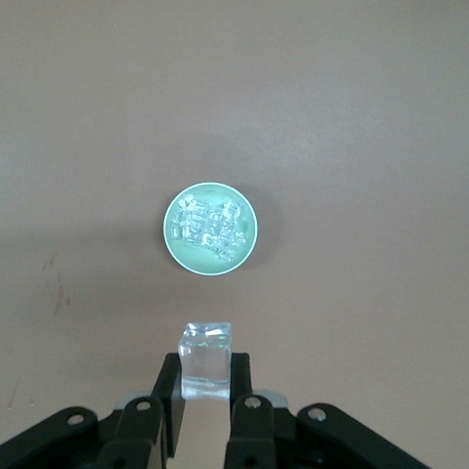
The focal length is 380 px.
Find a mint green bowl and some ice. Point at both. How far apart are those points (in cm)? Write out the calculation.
Mint green bowl: pixel (197, 259), depth ~ 57.2 cm
Ice: pixel (204, 347), depth ~ 15.3 cm
Offset in the image plane ~ 4.1 cm
Depth offset = 57.2 - 15.3 = 41.9 cm
Total distance = sqrt(offset in the image plane**2 + depth offset**2) = sqrt(4.1**2 + 41.9**2) = 42.1 cm
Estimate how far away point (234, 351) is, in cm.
62.2
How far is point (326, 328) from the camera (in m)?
0.620
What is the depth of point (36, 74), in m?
0.554
